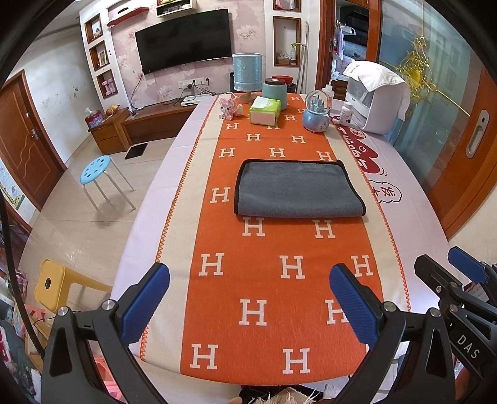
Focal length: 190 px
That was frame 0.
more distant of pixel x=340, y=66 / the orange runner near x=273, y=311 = pixel x=340, y=66
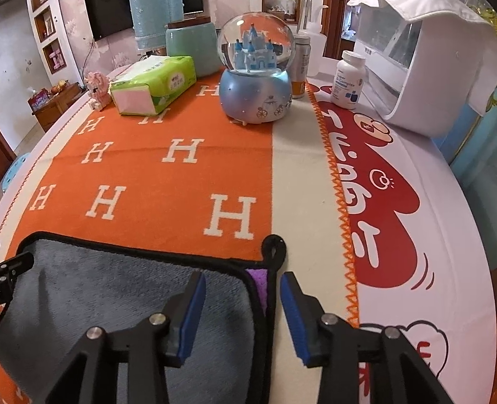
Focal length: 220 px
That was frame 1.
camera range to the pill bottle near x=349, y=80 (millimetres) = 288
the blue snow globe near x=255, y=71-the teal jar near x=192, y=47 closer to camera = blue snow globe
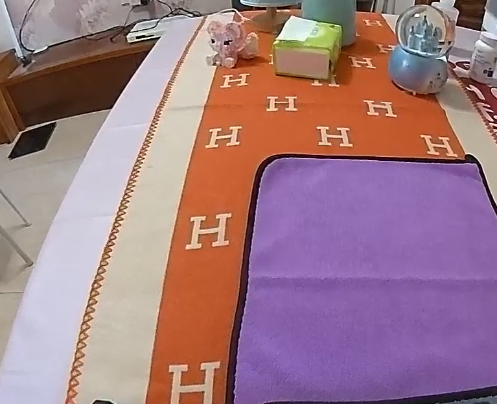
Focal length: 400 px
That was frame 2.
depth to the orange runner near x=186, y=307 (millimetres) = 361
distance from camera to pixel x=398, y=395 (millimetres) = 277
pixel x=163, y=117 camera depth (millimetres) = 608
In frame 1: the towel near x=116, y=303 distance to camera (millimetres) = 139
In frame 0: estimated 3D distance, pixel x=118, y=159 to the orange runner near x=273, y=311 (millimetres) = 2445
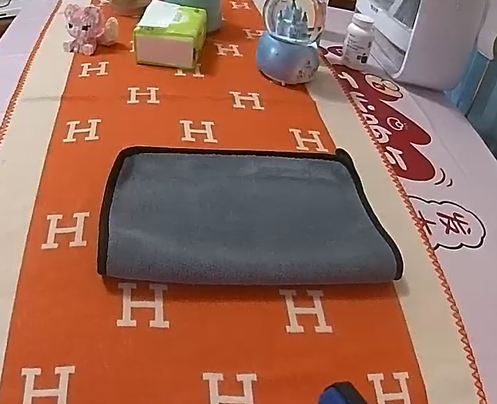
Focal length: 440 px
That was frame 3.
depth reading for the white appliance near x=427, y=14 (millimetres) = 668
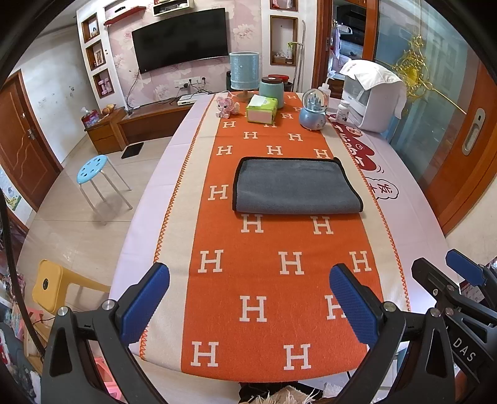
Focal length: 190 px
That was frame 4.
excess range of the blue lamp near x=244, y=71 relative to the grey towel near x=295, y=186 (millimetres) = 243
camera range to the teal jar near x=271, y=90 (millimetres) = 665
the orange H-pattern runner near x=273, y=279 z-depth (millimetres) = 320
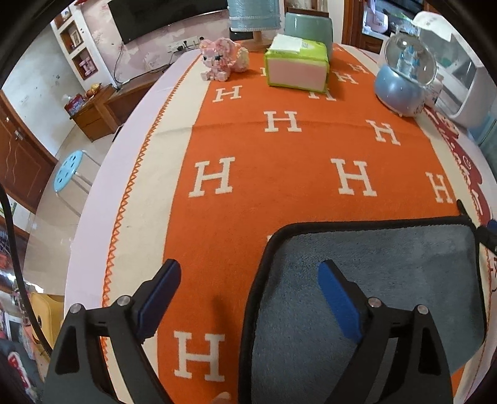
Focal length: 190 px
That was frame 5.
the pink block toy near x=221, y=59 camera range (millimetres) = 262
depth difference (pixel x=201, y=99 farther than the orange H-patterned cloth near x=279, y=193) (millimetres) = 96
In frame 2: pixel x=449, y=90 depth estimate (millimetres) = 633
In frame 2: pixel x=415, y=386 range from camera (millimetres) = 280
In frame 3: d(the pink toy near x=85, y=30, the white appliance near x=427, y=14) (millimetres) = 581
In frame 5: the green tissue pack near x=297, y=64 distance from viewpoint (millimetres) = 217
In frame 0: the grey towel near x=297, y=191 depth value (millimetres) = 429
